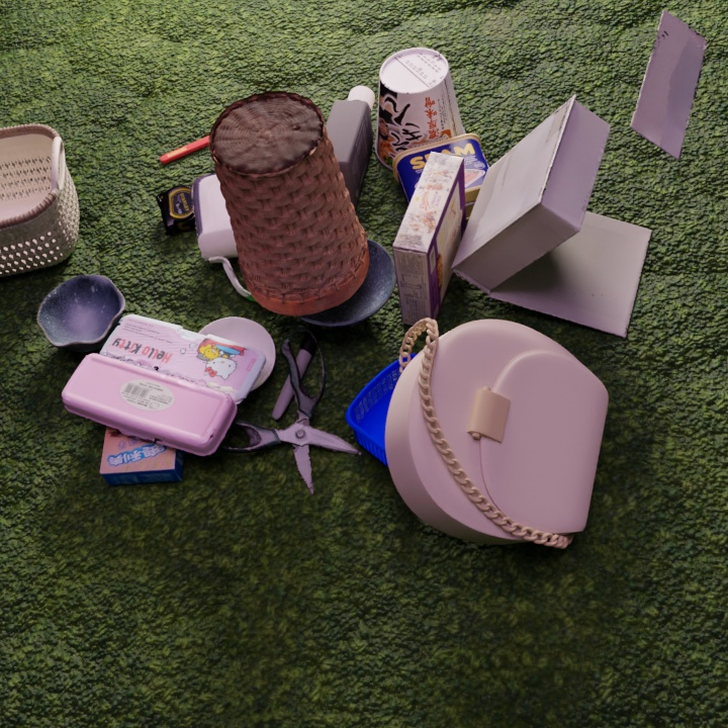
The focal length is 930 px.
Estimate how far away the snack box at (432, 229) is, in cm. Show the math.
Edge pixels: (449, 154), (405, 325)
True size ~ 20.2 cm
Size in pixels = sqrt((449 - 405)**2 + (325 - 154)**2) = 177 px
Distance from the camera = focal length * true size / size in pixels = 930 * 20.2 / 177 = 106.1 cm
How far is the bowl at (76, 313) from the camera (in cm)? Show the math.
Edge pixels: (37, 313), (122, 313)
True size ~ 10.6 cm
Size in pixels = 122 - 37 = 85 px
Distance from the camera = focal length * true size / size in pixels = 930 * 10.6 / 85 = 116.0 cm
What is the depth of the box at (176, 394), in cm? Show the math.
Edge pixels: (77, 367), (236, 413)
True size ~ 18.7 cm
Size in pixels = sqrt((236 - 77)**2 + (413 - 367)**2) = 166 px
Distance from the camera = focal length * true size / size in pixels = 930 * 18.7 / 166 = 104.8 cm
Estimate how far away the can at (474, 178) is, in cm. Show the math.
Edge pixels: (392, 167), (488, 167)
True size ~ 12.1 cm
Size in pixels = 488 - 392 = 96 px
Distance from the camera = focal length * true size / size in pixels = 930 * 12.1 / 96 = 117.2 cm
